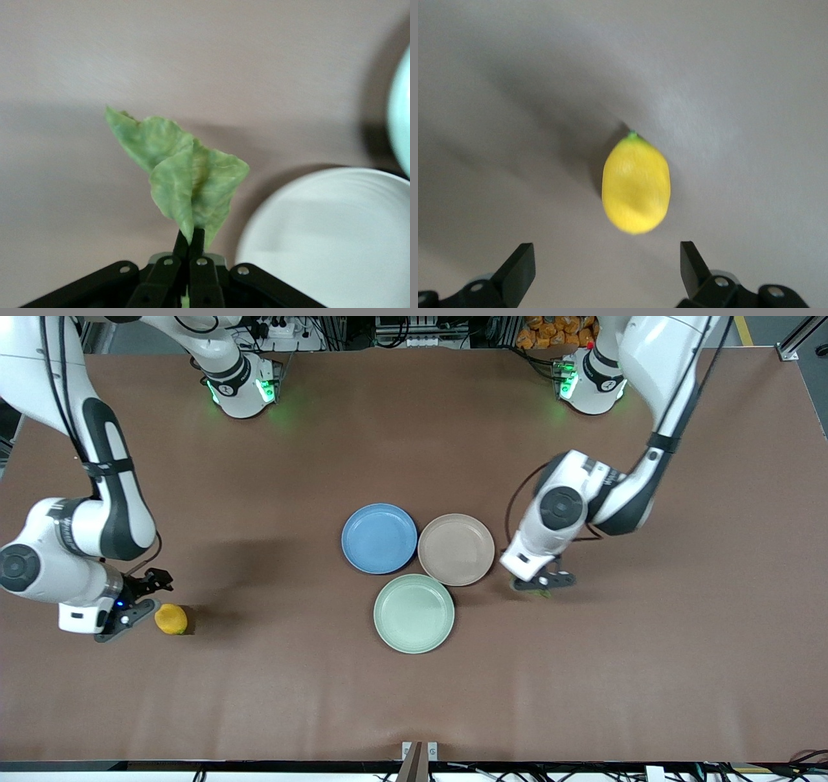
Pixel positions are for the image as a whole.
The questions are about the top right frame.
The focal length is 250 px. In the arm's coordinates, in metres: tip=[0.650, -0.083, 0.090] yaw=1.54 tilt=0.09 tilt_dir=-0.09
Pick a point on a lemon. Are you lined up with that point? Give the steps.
Lemon: at (636, 190)
Where the gripper would land: (611, 216)
Offset right in the picture ≈ 0.021 m
Offset up in the picture ≈ 0.025 m
Picture right, in the arm's axes = (cos(yaw), sin(yaw)) = (cos(1.54), sin(1.54)) = (0.031, 1.000)
Picture up, in the arm's axes = (-sin(yaw), cos(yaw)) = (-1.000, 0.031)
Move = offset right * picture right + offset up * picture up = 0.021 * (0.031, 1.000) + 0.025 * (-1.000, 0.031) = (-0.024, 0.022) m
Goal = tip + move = (0.650, -0.083) + (-0.024, 0.022) = (0.626, -0.061) m
Length of the move = sqrt((-0.024)^2 + 0.022^2) = 0.033 m
Lined up (within 0.02 m)? 0.033 >= 0.02, so no
